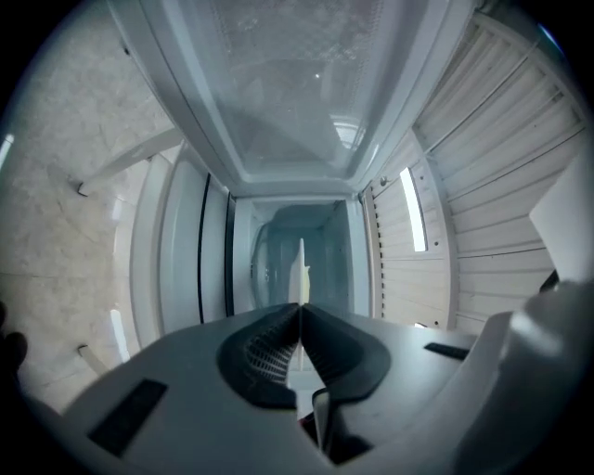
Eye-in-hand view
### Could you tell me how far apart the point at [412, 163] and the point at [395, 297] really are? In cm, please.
240.0cm

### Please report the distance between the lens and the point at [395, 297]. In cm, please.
225.2cm

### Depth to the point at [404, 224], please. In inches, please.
81.4in

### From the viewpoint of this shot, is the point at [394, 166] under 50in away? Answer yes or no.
No

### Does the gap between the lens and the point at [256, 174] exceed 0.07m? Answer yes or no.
Yes

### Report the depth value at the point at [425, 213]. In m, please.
1.588m

